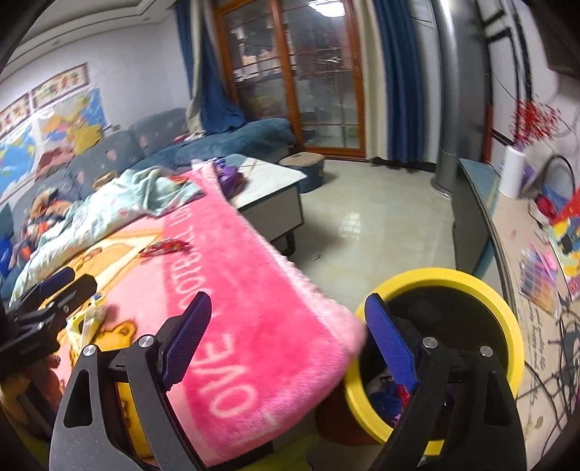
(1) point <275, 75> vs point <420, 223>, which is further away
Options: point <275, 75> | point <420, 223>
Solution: point <275, 75>
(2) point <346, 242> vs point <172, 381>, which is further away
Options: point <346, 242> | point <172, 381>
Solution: point <346, 242>
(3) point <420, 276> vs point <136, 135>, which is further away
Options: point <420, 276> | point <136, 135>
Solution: point <136, 135>
